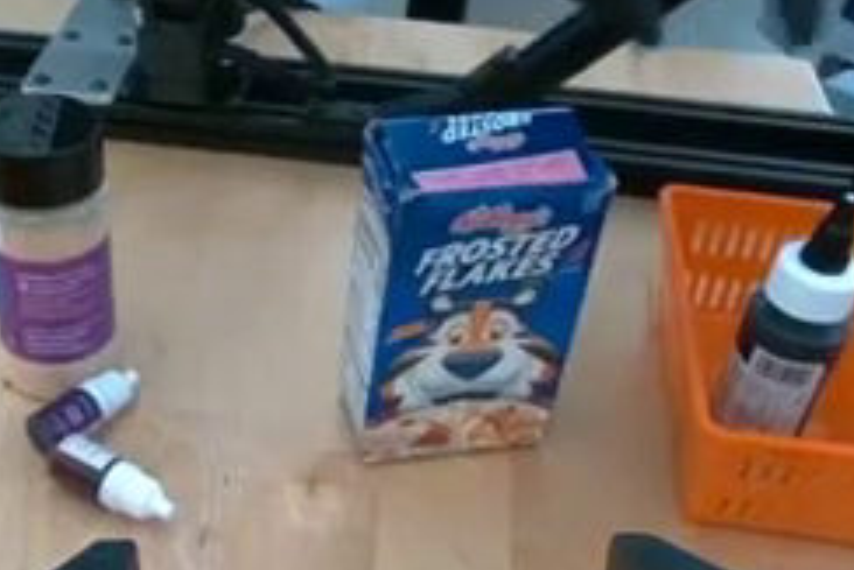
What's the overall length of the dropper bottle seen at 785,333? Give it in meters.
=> approximately 0.085 m
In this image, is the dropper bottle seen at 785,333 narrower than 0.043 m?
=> yes
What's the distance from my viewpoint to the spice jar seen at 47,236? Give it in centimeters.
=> approximately 39.7 cm
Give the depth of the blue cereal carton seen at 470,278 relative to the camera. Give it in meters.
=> approximately 0.374 m
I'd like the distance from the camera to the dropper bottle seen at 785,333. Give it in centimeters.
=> approximately 37.3 cm
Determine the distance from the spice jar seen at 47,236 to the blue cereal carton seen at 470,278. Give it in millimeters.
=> approximately 147 mm
